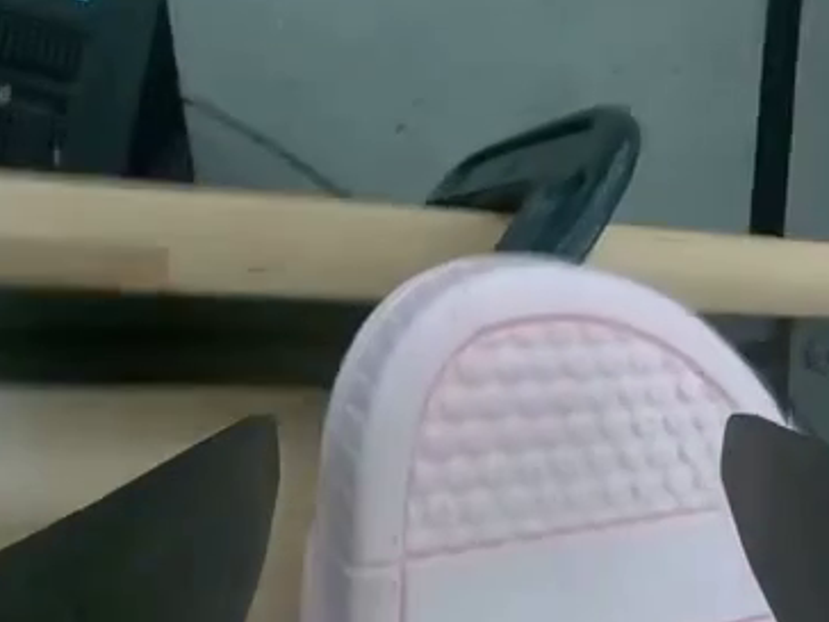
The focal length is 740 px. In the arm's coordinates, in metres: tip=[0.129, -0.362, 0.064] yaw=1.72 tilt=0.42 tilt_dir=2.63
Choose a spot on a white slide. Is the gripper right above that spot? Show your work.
White slide: at (552, 445)
Where the gripper would land: (507, 430)
Gap right in the image ~ 0.008 m
Gap up in the image ~ -0.003 m
Image right, in the arm's axes = (cos(yaw), sin(yaw)) = (cos(1.72), sin(1.72)) = (-0.149, 0.989)
Image up, in the arm's axes = (-sin(yaw), cos(yaw)) = (-0.989, -0.149)
Move = gap right * image right + gap up * image up = 0.008 * (-0.149, 0.989) + (-0.003) * (-0.989, -0.149) = (0.002, 0.008) m
Goal = tip + move = (0.129, -0.362) + (0.002, 0.008) = (0.131, -0.354) m
Length of the move = sqrt(0.002**2 + 0.008**2) = 0.008 m
Lined up (within 0.02 m)? 0.008 < 0.02, so yes
